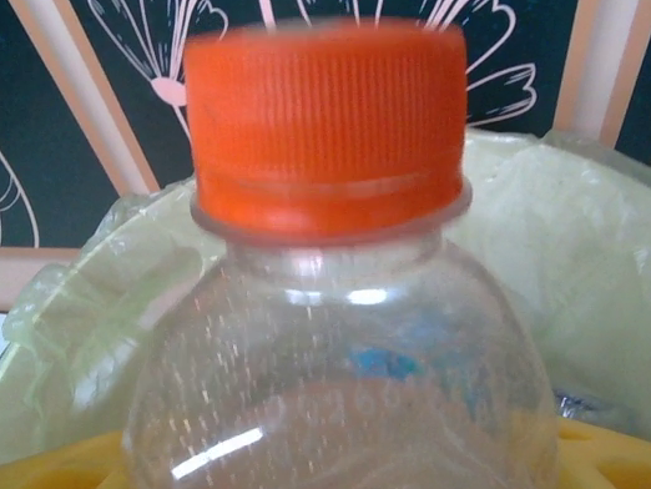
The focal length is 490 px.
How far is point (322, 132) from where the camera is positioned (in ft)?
0.222

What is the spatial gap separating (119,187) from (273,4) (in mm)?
221

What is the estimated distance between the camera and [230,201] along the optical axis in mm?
76

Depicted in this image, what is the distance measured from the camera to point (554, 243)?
23.0 centimetres

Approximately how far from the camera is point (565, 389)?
0.802ft

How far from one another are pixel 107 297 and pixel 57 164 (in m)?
0.269

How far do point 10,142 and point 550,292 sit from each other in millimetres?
429

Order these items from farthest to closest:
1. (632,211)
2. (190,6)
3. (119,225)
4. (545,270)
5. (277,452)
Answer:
1. (190,6)
2. (545,270)
3. (119,225)
4. (632,211)
5. (277,452)

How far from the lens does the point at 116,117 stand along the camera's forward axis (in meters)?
0.381

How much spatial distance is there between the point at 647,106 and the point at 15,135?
0.470 meters

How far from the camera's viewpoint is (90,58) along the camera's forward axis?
348 mm

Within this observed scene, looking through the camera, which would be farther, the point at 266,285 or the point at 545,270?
the point at 545,270

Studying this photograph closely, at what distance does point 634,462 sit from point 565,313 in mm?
190

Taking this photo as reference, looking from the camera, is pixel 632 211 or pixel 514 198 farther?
pixel 514 198

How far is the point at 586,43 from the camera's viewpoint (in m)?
0.283

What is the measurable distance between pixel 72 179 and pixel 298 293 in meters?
0.422

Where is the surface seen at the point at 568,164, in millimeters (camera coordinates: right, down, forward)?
(102, -34, 205)

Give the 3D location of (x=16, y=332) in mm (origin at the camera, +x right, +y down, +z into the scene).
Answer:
(-113, 32, 181)

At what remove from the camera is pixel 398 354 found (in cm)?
7.2

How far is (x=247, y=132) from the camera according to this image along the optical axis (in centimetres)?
6.9

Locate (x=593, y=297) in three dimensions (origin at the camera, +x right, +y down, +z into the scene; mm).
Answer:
(124, 25, 223)

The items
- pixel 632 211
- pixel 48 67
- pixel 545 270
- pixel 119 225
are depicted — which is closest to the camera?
pixel 632 211
